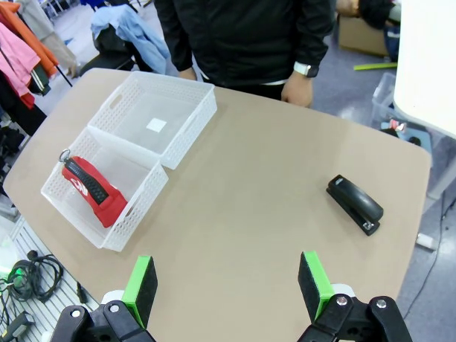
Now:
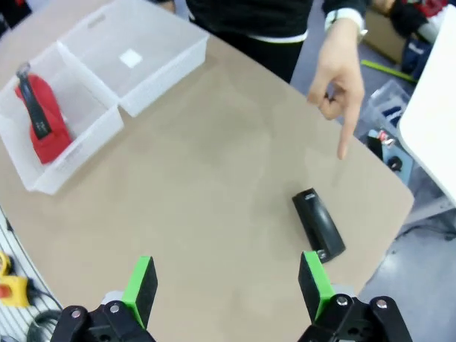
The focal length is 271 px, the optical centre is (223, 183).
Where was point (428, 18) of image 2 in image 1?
[393, 1]
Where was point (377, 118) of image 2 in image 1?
[386, 113]
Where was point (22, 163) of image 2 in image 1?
[86, 230]
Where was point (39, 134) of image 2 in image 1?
[98, 200]
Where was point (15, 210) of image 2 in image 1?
[87, 274]
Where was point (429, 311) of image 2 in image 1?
out of view
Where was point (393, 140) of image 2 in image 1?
[405, 124]
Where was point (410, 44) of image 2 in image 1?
[389, 33]
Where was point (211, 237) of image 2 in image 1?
[270, 244]
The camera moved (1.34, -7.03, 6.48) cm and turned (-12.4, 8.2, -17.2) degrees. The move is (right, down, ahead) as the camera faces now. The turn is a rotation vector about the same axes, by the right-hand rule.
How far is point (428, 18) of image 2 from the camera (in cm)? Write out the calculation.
In image 1: (393, 1)
Lens distortion: too large to triangulate
Depth by eye ≈ 124.5 cm
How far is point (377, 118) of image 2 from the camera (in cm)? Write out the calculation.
In image 1: (386, 113)
Lens distortion: too large to triangulate
Depth by eye ≈ 149.5 cm
